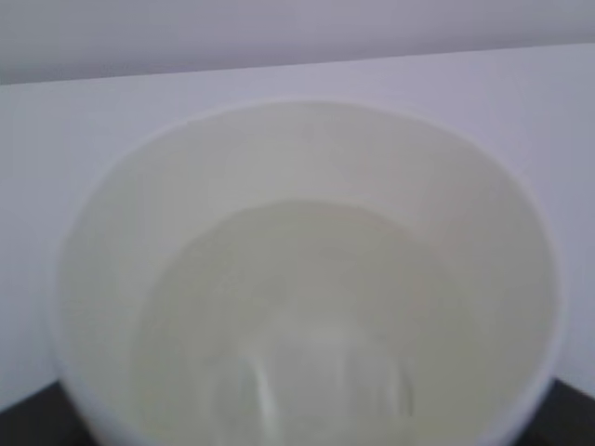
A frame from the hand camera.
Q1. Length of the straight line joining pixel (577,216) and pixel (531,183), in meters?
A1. Approximately 0.025 meters.

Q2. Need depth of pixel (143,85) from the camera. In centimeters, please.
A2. It's about 29.8 centimeters away.

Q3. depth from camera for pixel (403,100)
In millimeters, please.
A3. Estimated at 278 millimeters.

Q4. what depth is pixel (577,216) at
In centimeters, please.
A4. It's about 19.5 centimeters away.

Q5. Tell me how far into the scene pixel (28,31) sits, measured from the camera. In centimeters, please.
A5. Close to 30.9 centimeters.

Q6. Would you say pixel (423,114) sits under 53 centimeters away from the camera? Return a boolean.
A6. true

